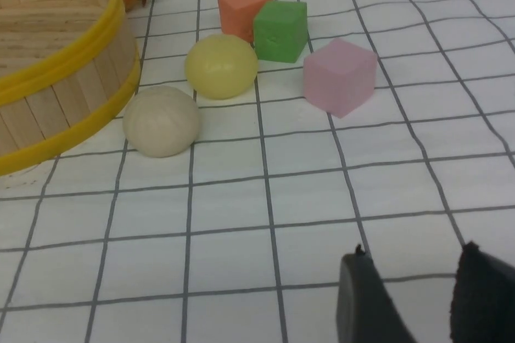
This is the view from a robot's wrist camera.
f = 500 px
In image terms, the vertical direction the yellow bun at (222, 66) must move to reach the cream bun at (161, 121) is down.
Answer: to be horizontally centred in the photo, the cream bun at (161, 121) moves right.
